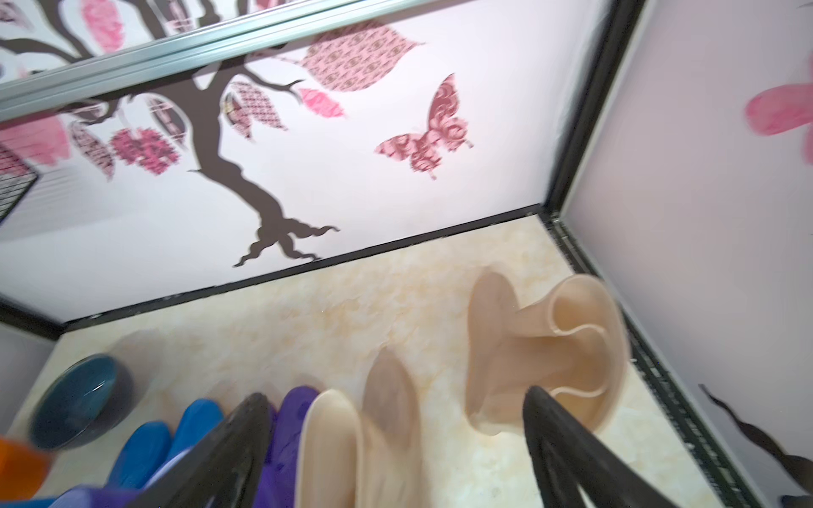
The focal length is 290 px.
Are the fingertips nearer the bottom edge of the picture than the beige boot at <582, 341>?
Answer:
Yes.
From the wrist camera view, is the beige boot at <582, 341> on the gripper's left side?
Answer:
No.
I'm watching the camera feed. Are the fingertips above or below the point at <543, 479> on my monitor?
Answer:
Above.
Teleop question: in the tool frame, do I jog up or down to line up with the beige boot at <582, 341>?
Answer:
Down.
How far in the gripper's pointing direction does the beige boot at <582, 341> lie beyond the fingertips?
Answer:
123 mm.
